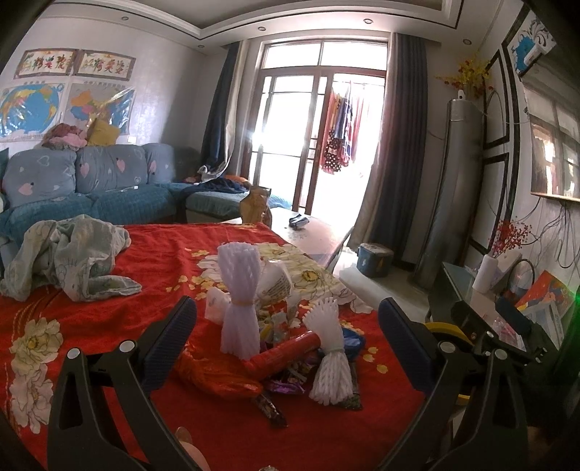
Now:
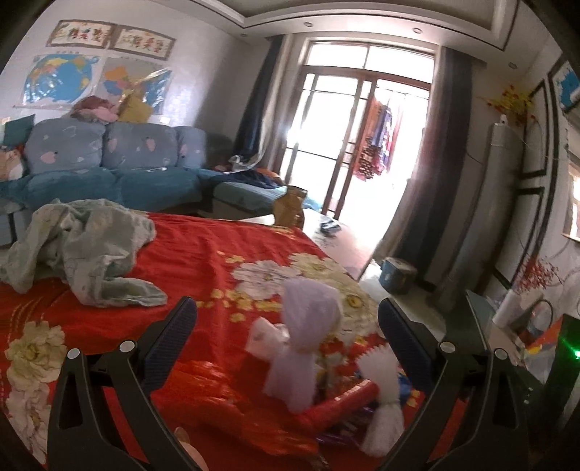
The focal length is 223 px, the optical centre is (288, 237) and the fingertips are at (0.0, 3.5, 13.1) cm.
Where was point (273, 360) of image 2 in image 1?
[223, 319]
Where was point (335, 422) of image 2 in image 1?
[278, 367]
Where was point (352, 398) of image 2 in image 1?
[293, 345]
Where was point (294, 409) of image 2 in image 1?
[246, 361]
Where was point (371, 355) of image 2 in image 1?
[314, 311]
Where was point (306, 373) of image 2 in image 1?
[248, 324]
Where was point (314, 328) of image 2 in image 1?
[243, 278]
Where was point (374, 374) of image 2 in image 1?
[317, 327]
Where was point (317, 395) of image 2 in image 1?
[264, 347]
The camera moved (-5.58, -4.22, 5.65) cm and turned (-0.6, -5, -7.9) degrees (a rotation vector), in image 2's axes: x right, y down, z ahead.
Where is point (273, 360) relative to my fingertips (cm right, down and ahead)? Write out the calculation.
Same point in image 1: (223, 319)
Lens distortion: too large to triangulate
Depth ~ 21.3 cm
Right of the camera ~ -1.6 cm
Down from the camera ~ 13.2 cm
Offset = (right, down, depth) - fingertips = (-1.6, 13.2, 21.3) - (0.0, 3.5, 13.1) = (-1.6, 9.7, 8.2) cm
Between the fingers? no
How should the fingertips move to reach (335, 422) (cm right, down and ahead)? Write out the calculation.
Same point in image 1: (278, 367)
Lens distortion: too large to triangulate
Depth ~ 15.4 cm
Right of the camera ~ 4.4 cm
Down from the camera ~ 17.5 cm
Offset = (right, down, depth) - fingertips = (4.4, 17.5, 15.4) - (0.0, 3.5, 13.1) = (4.4, 14.0, 2.3) cm
Between the fingers? no
